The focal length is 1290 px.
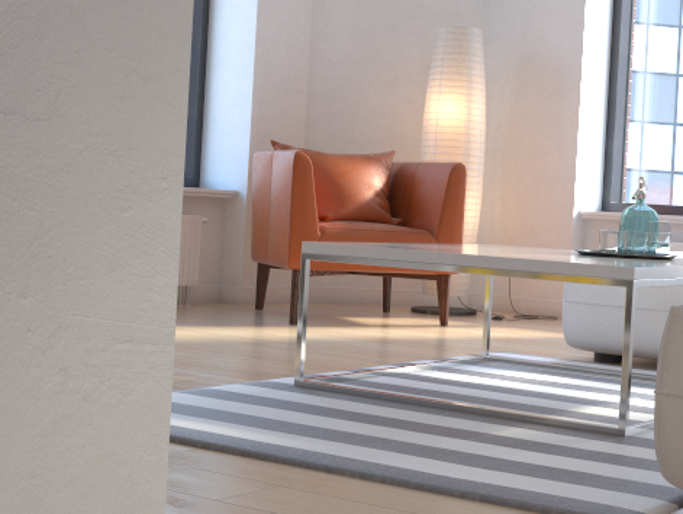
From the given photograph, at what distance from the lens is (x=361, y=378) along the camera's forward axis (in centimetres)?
413

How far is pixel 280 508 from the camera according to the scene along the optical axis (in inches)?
94.8

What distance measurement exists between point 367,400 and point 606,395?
80 cm

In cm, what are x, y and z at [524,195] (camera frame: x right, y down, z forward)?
(103, -35, 718)

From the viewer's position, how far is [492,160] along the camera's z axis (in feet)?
24.0

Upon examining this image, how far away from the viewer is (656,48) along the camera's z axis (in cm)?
717

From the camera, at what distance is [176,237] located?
0.82 metres

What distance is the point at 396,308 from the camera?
7.16 metres

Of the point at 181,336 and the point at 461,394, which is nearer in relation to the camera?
the point at 461,394

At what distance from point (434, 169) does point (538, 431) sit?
3.17 m

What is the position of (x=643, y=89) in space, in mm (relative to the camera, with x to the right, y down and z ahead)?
(1726, -962, 7223)

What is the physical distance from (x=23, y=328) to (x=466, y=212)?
618cm

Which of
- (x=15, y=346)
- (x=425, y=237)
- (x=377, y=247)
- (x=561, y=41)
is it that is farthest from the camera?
(x=561, y=41)

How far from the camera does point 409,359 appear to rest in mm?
4810

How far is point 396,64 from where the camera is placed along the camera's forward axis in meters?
7.29

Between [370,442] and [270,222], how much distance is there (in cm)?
323

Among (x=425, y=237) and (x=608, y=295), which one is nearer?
(x=608, y=295)

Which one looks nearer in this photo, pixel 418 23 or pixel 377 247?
pixel 377 247

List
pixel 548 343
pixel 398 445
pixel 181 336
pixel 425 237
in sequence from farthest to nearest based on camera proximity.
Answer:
pixel 425 237 → pixel 548 343 → pixel 181 336 → pixel 398 445

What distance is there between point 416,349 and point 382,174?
153 cm

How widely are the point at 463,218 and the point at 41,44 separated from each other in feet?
18.0

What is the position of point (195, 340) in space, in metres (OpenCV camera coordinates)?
(-0.56, 0.32, 5.12)

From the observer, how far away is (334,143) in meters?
7.26
